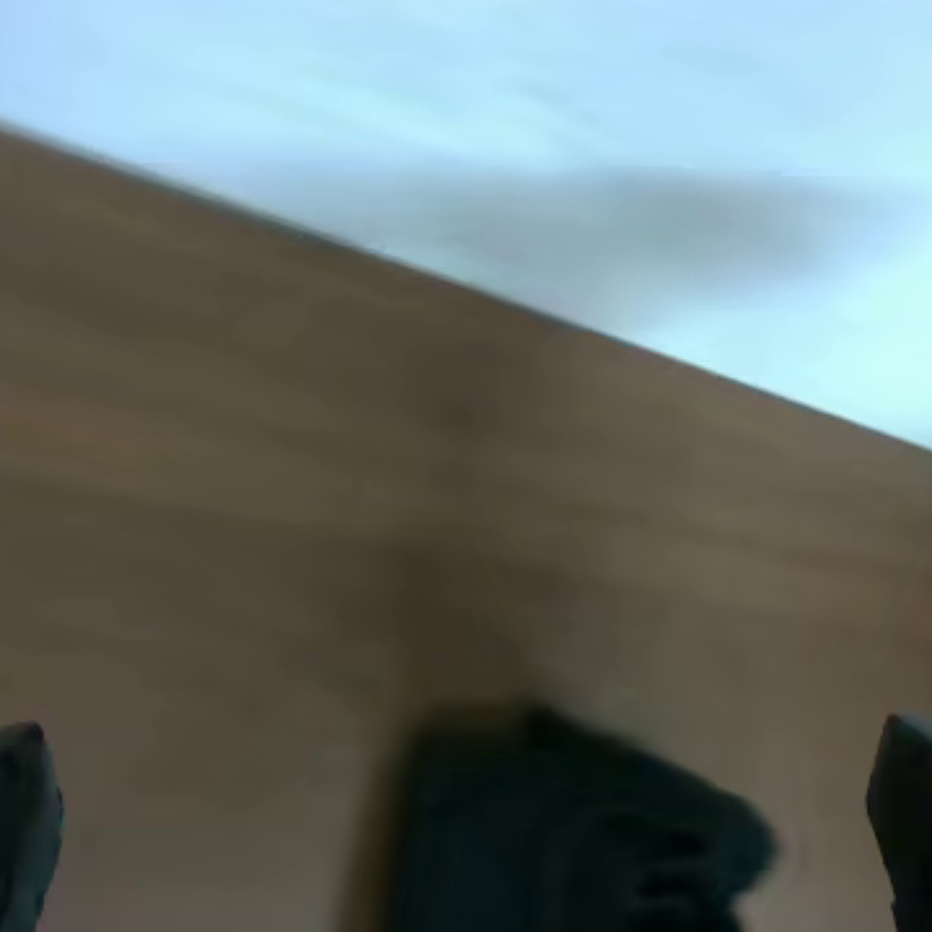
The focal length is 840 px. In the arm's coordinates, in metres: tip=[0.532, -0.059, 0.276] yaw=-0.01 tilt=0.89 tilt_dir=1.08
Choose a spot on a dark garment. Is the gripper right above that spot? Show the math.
Dark garment: pixel (568, 837)
Going straight down, the gripper lands at: (105, 738)
Offset right in the picture: about 0.218 m
Offset up in the picture: about -0.045 m
Picture right, in the arm's axes = (cos(yaw), sin(yaw)) = (cos(-0.01), sin(-0.01)) = (1.000, -0.010)
Picture up, in the arm's axes = (-sin(yaw), cos(yaw)) = (0.010, 1.000)
Move = offset right * picture right + offset up * picture up = 0.218 * (1.000, -0.010) + (-0.045) * (0.010, 1.000) = (0.218, -0.047) m
New position = tip + move = (0.532, -0.059) + (0.218, -0.047) = (0.750, -0.106) m
Distance to move = sqrt(0.218^2 + (-0.047)^2) = 0.223 m
Lined up (within 0.02 m)? 0.223 >= 0.02, so no
